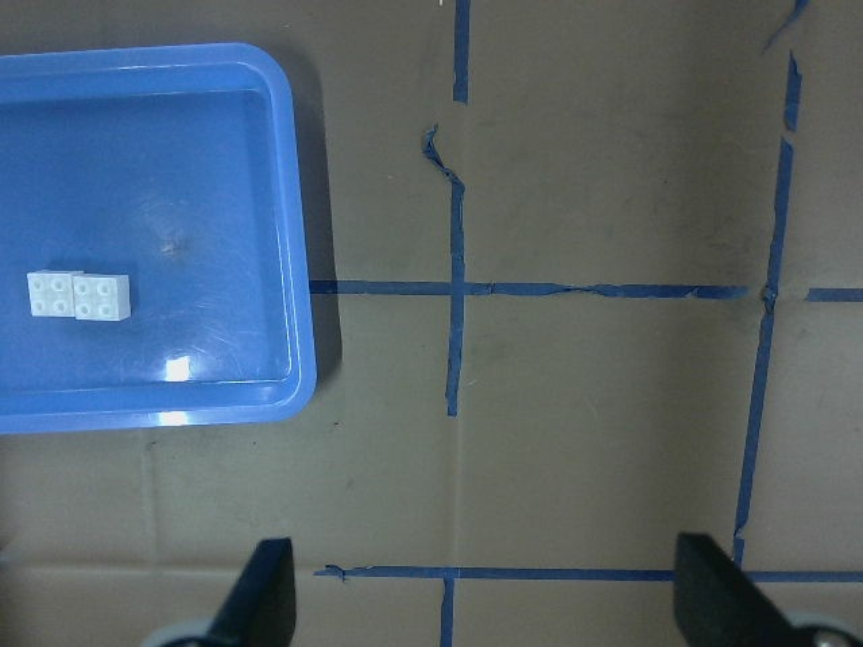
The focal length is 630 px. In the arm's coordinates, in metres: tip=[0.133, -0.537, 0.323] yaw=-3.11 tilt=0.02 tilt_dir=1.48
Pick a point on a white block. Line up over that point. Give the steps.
White block: at (100, 293)
Where the gripper would land: (452, 342)
Error right in the picture ~ -0.256 m
Error up in the picture ~ 0.046 m
Picture right, in the arm's axes = (cos(yaw), sin(yaw)) = (cos(-3.11), sin(-3.11)) = (-1.000, -0.032)
Picture up, in the arm's axes = (-sin(yaw), cos(yaw)) = (0.032, -1.000)
Move = error right * picture right + error up * picture up = -0.256 * (-1.000, -0.032) + 0.046 * (0.032, -1.000) = (0.257, -0.038) m
Goal = tip + move = (0.133, -0.537) + (0.257, -0.038) = (0.390, -0.575) m
Length of the move = sqrt(0.257**2 + (-0.038)**2) = 0.260 m
Already lined up (within 0.02 m)? 0.260 >= 0.02, so no
